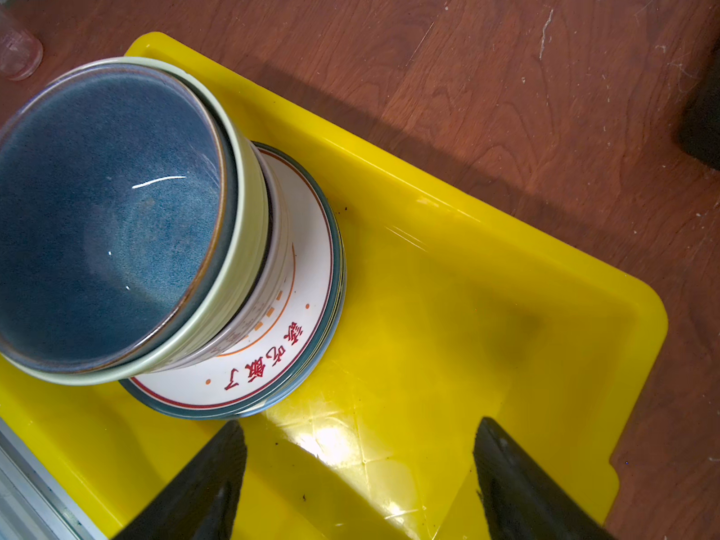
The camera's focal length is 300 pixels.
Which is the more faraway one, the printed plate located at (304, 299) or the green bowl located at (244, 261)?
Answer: the printed plate
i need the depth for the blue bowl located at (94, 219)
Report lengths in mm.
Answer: about 191 millimeters
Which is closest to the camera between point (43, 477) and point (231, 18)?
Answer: point (43, 477)
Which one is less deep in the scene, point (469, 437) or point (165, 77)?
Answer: point (165, 77)
